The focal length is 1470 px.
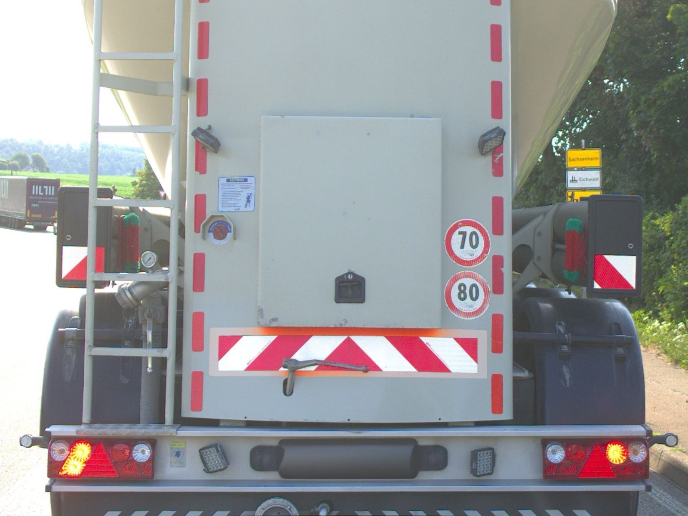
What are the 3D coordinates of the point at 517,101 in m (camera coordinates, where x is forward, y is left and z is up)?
(6.23, -0.73, 0.66)

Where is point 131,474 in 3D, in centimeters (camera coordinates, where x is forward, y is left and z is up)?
(583, 84, -85)

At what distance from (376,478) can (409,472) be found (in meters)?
0.13

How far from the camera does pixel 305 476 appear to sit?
598 cm

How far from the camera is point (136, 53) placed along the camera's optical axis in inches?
263

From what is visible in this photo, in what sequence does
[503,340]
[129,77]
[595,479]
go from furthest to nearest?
[129,77] > [503,340] > [595,479]

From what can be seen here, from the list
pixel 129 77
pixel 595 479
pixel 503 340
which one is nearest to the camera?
pixel 595 479

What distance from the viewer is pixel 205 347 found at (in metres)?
5.94

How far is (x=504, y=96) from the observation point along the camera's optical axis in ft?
20.1

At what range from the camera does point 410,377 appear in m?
5.85

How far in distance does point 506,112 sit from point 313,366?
1.32 meters

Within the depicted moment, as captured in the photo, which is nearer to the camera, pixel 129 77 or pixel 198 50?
pixel 198 50

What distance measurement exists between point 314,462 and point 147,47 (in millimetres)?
1877

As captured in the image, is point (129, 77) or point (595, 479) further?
point (129, 77)

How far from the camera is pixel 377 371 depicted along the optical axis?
5.84m

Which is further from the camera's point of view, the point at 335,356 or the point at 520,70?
the point at 520,70

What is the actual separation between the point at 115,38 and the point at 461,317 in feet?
6.83

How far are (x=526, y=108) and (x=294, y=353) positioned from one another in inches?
68.1

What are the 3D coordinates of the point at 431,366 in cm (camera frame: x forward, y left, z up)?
(585, -35, -43)

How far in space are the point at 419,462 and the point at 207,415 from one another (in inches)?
34.4

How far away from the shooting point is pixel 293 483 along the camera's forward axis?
589cm

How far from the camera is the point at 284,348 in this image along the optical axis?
590cm

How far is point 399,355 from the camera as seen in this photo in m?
5.85
